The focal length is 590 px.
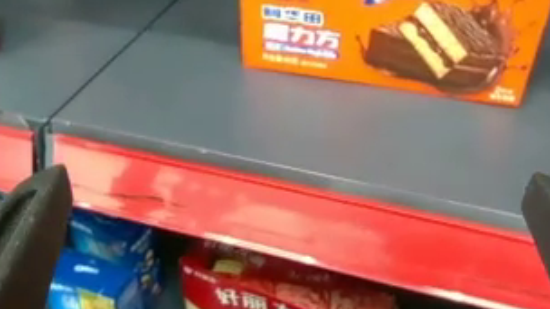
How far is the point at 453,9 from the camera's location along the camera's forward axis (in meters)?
0.348

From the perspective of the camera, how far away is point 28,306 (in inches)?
3.82

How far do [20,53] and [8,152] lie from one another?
0.093 m

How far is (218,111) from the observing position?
0.362 meters

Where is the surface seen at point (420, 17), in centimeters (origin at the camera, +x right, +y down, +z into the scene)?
(8.4, -7.9, 35.5)

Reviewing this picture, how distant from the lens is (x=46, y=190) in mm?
110

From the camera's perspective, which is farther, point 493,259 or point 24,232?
point 493,259

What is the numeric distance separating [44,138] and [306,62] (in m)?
0.169

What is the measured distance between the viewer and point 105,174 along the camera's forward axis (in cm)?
33.9

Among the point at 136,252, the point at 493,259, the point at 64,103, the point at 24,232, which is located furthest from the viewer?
the point at 136,252

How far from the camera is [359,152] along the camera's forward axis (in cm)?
33.1

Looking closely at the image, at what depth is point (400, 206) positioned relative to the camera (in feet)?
0.995

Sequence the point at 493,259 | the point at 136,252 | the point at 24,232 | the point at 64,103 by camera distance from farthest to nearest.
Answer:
the point at 136,252, the point at 64,103, the point at 493,259, the point at 24,232

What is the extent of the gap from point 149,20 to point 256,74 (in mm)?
114

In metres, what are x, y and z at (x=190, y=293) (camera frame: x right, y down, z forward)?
(-0.095, 0.158, 0.663)

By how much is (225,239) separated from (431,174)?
11.6 cm

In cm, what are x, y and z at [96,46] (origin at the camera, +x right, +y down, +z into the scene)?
(-12.6, -7.6, 42.6)

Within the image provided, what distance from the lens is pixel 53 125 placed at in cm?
35.1

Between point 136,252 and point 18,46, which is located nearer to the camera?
point 18,46

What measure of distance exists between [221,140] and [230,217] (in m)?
0.046

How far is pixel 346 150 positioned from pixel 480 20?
0.108 meters

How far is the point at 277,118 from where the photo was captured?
1.168 ft

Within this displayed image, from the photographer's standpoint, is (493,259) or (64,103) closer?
(493,259)
